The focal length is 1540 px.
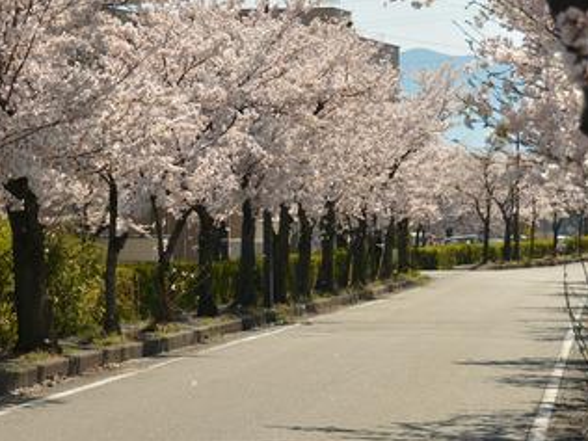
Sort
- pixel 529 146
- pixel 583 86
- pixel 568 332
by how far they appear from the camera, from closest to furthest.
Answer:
pixel 583 86, pixel 529 146, pixel 568 332

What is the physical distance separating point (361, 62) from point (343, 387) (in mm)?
34587

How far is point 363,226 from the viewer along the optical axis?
53.7m

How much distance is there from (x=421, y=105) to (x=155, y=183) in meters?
35.6

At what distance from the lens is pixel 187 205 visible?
31393 millimetres

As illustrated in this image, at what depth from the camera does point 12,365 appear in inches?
713

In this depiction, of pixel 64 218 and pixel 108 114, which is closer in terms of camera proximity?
pixel 108 114

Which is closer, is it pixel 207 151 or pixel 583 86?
pixel 583 86

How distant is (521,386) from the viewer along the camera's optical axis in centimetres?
1699

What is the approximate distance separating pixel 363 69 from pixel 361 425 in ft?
124

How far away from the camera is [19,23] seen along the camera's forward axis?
57.7 feet

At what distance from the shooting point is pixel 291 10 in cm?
3542

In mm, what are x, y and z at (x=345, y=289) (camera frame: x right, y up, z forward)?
(1616, -2173, 48552)

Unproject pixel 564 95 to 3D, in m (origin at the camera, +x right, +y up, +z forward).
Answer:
(2.45, 1.13, 13.87)

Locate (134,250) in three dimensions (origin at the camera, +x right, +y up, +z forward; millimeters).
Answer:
(-6739, -1261, 65297)

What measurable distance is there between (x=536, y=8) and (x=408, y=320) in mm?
18214

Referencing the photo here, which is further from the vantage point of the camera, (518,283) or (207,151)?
(518,283)

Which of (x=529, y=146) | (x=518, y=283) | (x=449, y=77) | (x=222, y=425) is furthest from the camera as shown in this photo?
(x=449, y=77)

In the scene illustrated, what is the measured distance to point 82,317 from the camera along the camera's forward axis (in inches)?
1004

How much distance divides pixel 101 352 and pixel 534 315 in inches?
543

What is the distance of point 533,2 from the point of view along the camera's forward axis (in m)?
13.1

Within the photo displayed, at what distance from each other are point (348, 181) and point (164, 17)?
20.7 m

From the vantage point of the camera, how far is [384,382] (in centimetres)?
1726
